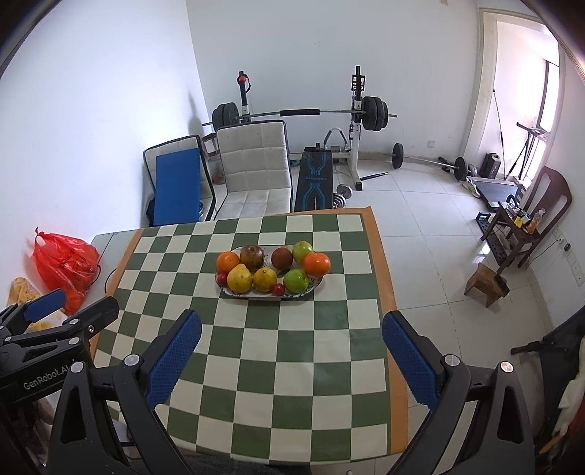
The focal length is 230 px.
<question>How wide does the hand have to open to take the yellow pear?
A. 15 mm
B. 7 mm
C. 30 mm
D. 64 mm</question>
<answer>D.</answer>
<question>How far off is the oval patterned plate from whoever took this picture?
A. 533 mm
B. 1160 mm</question>
<answer>A.</answer>
<question>Tell me how far it is between the oval patterned plate near (316, 282) and the yellow pear near (240, 277).
A. 179 mm
B. 104 mm</question>
<answer>A.</answer>
